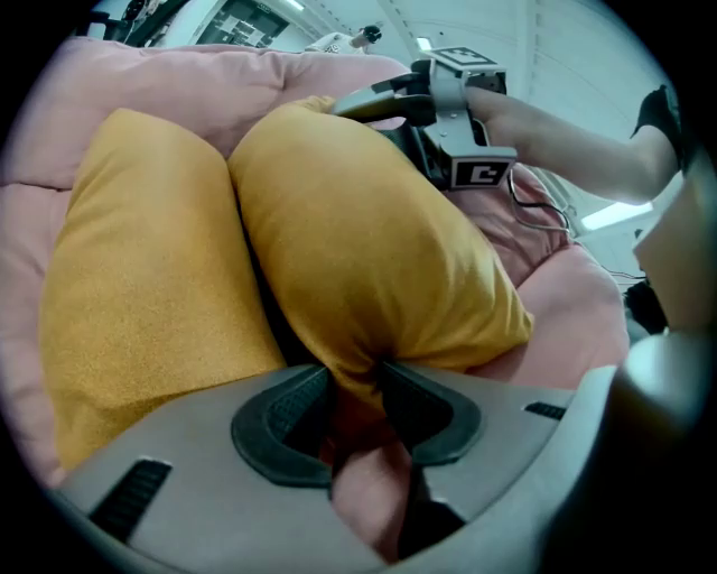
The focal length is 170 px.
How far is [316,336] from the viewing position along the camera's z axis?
0.087m

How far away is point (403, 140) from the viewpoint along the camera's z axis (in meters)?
0.145

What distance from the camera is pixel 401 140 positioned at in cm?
14.6

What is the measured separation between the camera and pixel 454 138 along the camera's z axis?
93mm

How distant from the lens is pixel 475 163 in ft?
0.321

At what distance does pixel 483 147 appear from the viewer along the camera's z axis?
0.280ft
